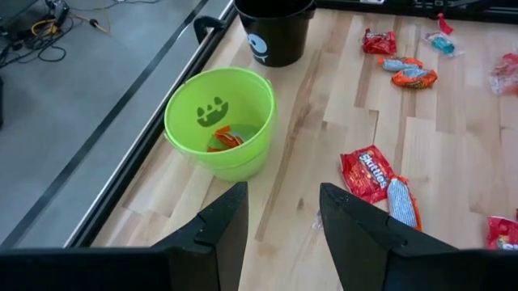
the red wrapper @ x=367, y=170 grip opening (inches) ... 2.9
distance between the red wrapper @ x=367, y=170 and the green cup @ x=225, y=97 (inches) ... 9.7
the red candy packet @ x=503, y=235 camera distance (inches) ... 12.4
